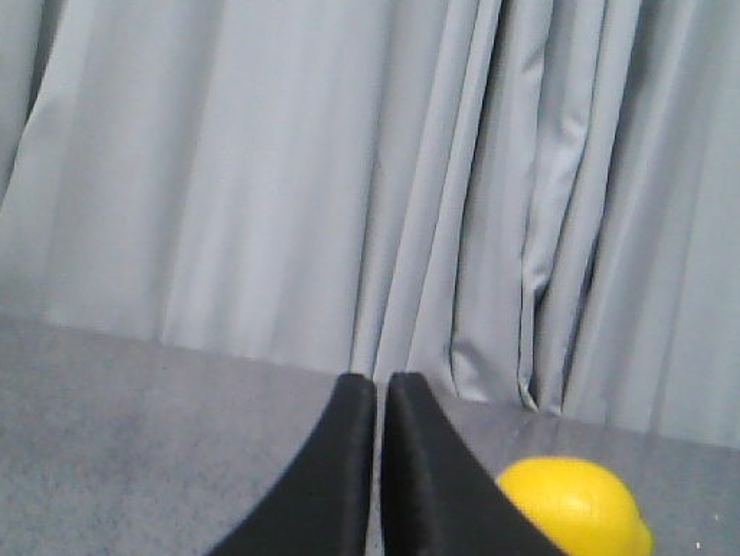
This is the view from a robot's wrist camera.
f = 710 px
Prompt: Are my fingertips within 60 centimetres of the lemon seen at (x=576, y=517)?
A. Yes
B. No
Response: A.

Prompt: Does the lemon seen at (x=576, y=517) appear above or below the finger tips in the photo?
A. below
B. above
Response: A.

